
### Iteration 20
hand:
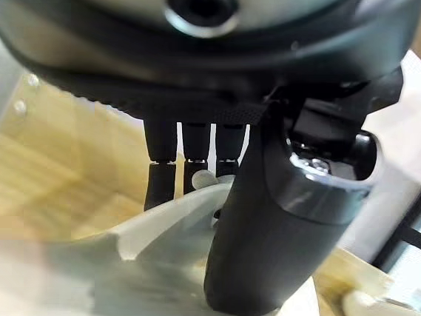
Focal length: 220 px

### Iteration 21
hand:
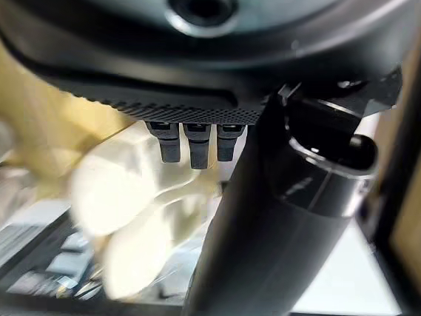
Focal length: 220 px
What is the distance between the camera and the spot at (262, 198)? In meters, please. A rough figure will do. 0.06
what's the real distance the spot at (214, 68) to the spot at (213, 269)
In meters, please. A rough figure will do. 0.07
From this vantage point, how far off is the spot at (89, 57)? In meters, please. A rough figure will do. 0.06
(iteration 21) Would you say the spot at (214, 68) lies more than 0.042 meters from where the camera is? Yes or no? Yes.
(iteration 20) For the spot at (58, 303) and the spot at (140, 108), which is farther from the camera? spot at (58, 303)
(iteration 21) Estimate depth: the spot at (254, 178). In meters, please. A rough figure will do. 0.07
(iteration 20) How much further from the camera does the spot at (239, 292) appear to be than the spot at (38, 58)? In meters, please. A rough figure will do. 0.03
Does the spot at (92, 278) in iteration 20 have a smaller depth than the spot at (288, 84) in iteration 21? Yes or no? No.
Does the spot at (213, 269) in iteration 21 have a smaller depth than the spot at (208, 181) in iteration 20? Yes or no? Yes.
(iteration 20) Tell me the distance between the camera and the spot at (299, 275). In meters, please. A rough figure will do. 0.08
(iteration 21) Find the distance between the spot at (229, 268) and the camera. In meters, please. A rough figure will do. 0.08
